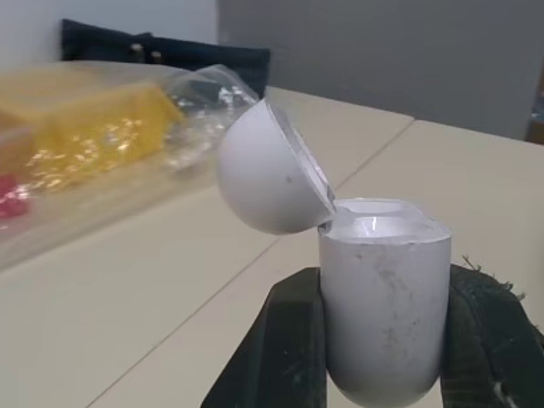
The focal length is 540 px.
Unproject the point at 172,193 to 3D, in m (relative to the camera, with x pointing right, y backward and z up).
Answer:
(-0.090, -0.511, 0.009)

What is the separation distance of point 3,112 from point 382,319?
475mm

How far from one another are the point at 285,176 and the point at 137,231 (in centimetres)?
38.6

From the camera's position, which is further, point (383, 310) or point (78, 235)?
point (78, 235)

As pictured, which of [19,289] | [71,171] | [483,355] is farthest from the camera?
[71,171]

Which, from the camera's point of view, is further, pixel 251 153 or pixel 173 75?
pixel 173 75

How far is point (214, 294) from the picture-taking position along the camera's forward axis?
37.2cm

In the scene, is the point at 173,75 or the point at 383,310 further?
the point at 173,75

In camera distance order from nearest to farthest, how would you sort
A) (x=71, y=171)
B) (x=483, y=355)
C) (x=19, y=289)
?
(x=483, y=355) < (x=19, y=289) < (x=71, y=171)

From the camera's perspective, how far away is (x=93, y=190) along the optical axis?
0.476 metres

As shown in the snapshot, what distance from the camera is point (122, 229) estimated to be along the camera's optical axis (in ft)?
1.472

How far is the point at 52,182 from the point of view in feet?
1.504

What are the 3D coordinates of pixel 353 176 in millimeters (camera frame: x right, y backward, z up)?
(85, -549, 27)

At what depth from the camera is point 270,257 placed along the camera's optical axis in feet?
1.351

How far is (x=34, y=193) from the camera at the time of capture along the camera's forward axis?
44.5 centimetres

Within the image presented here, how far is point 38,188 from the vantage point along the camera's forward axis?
44.9 centimetres

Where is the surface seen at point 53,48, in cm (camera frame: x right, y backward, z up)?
(-26.3, -70.1, 18.8)

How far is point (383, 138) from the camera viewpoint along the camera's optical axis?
669mm

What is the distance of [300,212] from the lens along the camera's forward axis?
0.080 m

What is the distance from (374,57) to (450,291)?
0.811 metres

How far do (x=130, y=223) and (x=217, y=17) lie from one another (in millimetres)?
576

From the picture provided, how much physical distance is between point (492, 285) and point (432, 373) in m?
0.016
